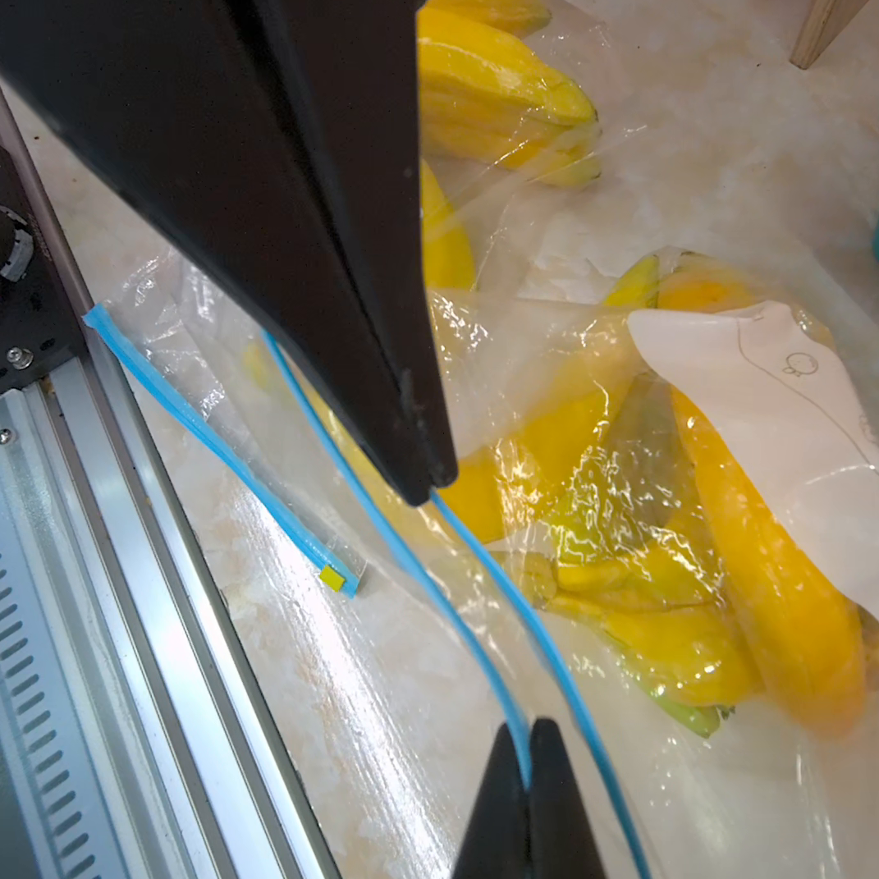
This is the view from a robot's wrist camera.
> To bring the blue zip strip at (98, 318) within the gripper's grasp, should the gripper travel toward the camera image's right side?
no
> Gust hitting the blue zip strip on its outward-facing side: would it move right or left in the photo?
right
